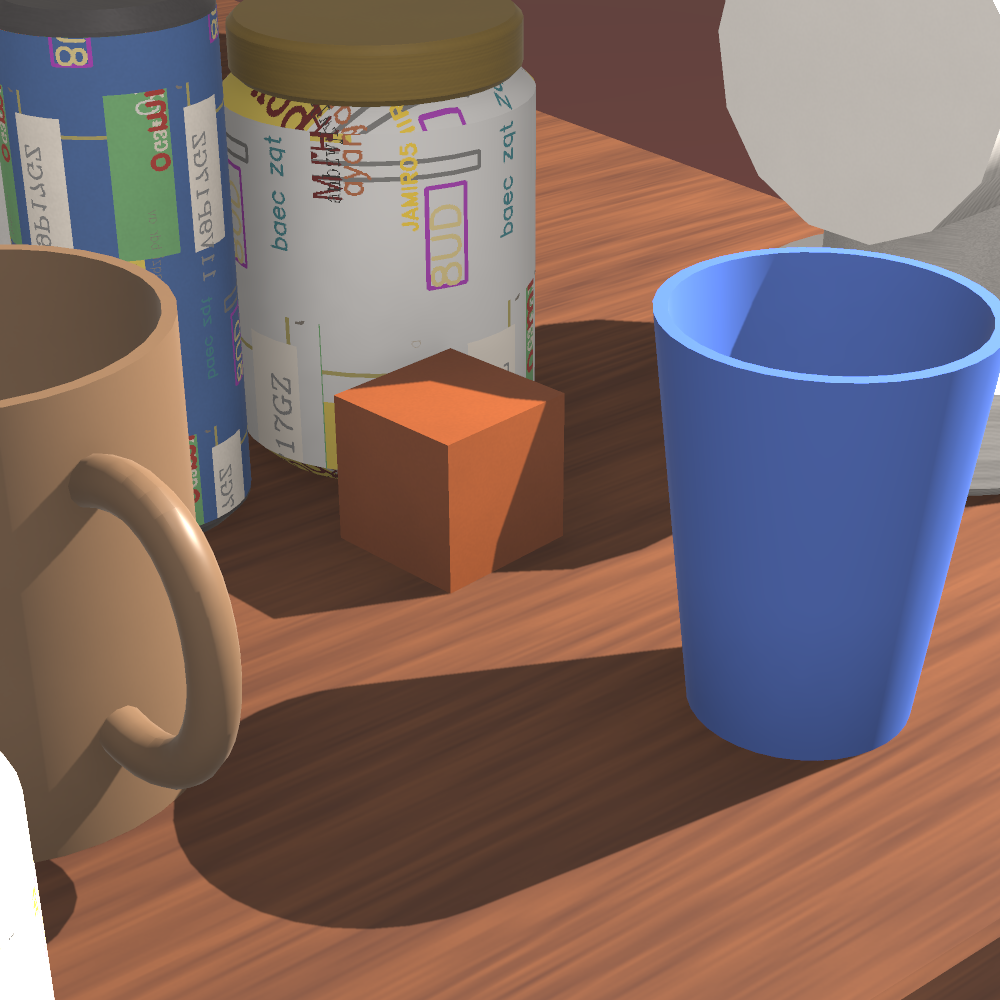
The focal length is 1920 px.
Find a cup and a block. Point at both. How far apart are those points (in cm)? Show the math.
Cup: pixel (817, 483), depth ≈ 36.0 cm
Block: pixel (450, 467), depth ≈ 44.4 cm
Difference in the image plane ≈ 7.1 cm
Depth difference = 44.4 - 36.0 = 8.4 cm
Straight-line distance = sqrt(difference in the image plane^2 + depth difference^2) = sqrt(7.1^2 + 8.4^2) = 11.0 cm
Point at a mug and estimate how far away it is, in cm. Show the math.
Position in the image: (90, 568)
Opposite edges: (120, 834), (121, 260)
Apparent size = sqrt((121 - 120)^2 + (834 - 260)^2) = 574 px
Actual size ≈ 11.4 cm
Distance from the camera = focal length * actual size / apparent size = 1920 * 11.4 / 574 = 38.1 cm
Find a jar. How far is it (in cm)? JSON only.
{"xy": [375, 200], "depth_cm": 46.7}
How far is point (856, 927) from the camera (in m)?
0.353
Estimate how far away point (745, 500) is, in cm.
36.8
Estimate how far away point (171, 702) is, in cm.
37.9
